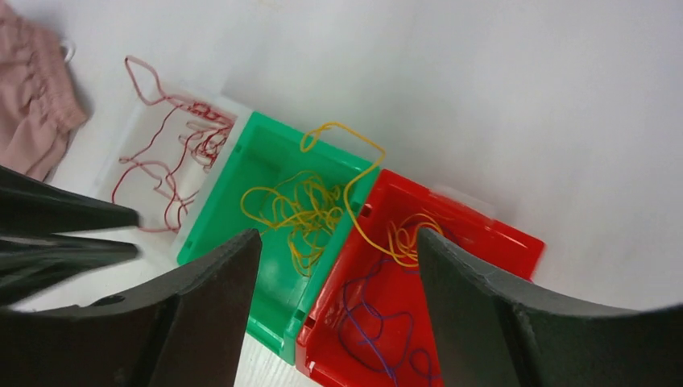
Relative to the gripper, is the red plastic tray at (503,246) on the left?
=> nope
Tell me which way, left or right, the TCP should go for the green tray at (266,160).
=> left
